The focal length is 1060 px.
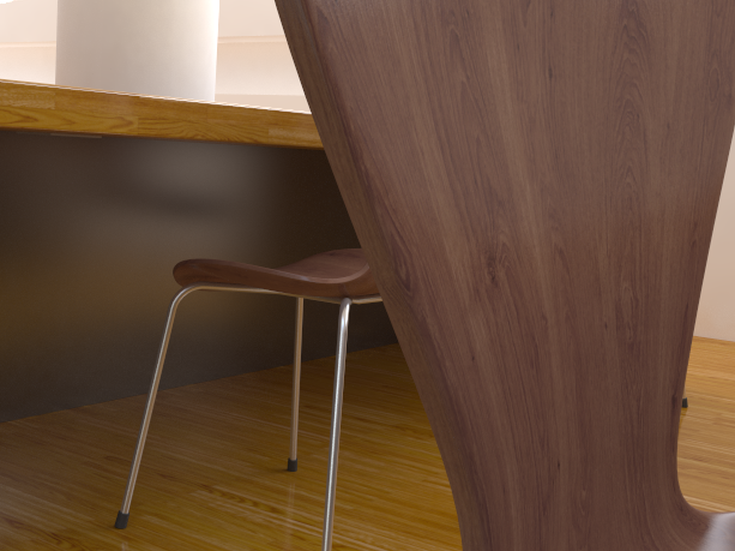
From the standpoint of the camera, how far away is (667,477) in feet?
1.53

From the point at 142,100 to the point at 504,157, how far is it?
944mm

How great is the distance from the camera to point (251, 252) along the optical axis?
257 cm

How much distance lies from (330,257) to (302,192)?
1.03 metres

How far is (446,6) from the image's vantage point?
12.5 inches

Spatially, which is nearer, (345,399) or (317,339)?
(345,399)

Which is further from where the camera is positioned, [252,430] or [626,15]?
[252,430]

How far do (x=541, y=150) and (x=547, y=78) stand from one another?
0.03 metres

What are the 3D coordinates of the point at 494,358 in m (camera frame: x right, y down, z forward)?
(0.04, 0.03, 0.33)

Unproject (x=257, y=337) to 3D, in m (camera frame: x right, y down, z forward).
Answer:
(-0.27, 0.16, 2.63)

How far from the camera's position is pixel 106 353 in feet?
7.24

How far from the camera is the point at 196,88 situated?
2740mm

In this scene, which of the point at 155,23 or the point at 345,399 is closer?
the point at 345,399

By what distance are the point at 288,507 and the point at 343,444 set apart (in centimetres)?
39

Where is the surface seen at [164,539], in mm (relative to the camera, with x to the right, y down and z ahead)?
(-284, 371, 1472)

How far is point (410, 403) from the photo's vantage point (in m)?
2.42

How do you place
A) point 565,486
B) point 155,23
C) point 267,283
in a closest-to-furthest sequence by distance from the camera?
1. point 565,486
2. point 267,283
3. point 155,23

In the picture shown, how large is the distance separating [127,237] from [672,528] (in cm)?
188

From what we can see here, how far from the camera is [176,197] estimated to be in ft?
7.66

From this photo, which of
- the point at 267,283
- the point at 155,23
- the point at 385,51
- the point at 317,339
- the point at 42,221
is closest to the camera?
the point at 385,51

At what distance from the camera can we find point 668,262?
47 centimetres

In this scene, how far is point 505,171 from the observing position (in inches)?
13.9

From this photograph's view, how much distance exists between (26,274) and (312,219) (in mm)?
926
